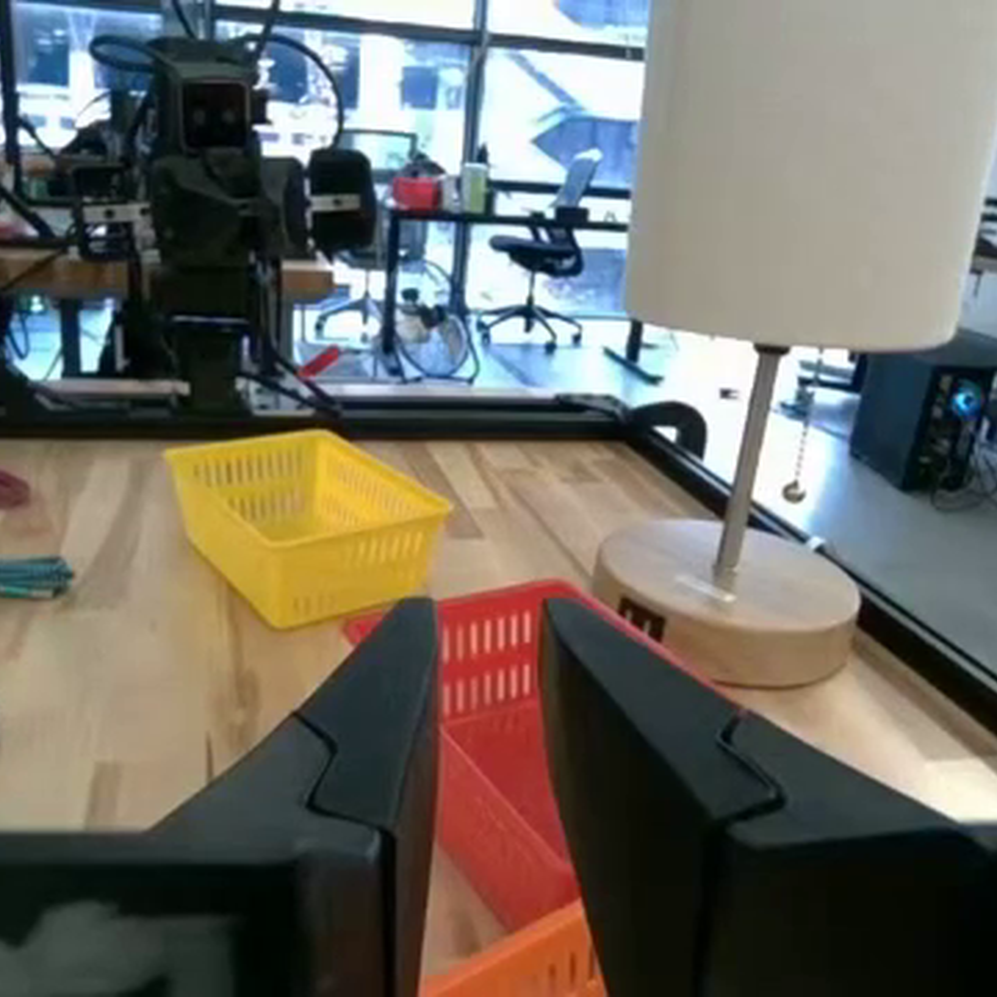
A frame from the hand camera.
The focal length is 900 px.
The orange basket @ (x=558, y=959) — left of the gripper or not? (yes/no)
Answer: No
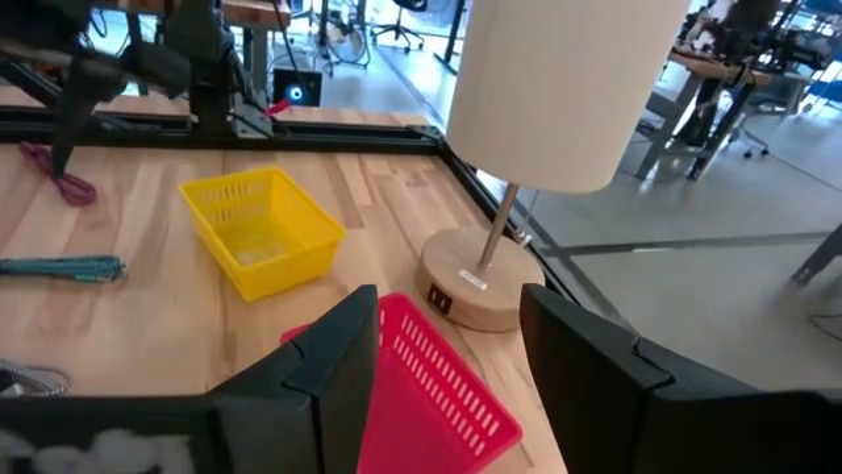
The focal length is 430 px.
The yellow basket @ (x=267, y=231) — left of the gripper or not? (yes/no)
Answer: Yes
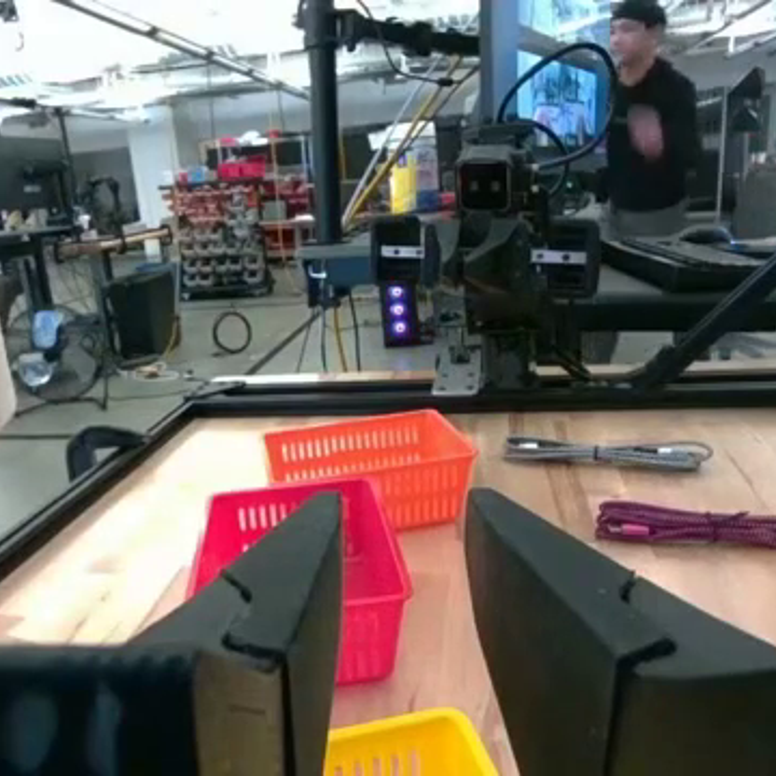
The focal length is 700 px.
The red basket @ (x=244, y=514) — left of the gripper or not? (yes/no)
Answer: Yes
